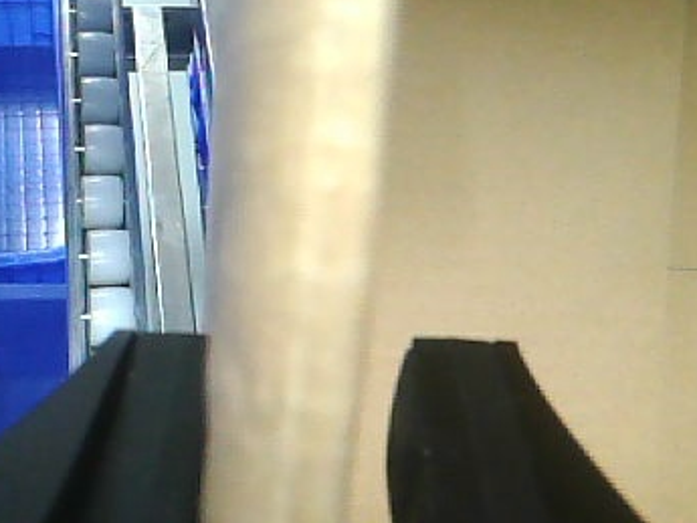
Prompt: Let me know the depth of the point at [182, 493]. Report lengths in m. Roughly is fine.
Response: Looks like 0.09m.

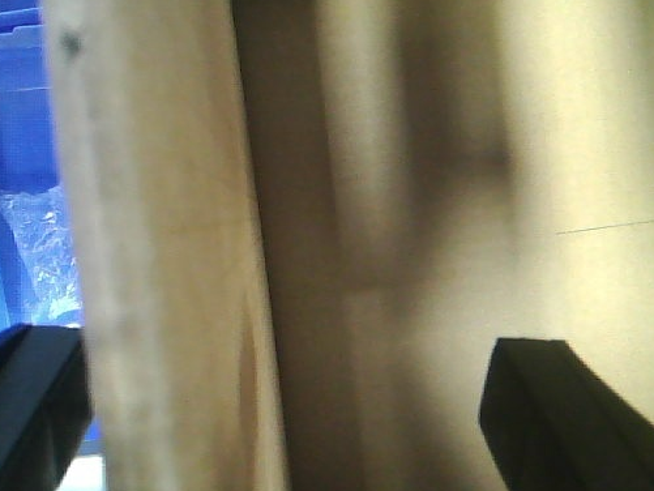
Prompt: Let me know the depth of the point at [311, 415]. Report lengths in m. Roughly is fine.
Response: Looks like 0.29m.

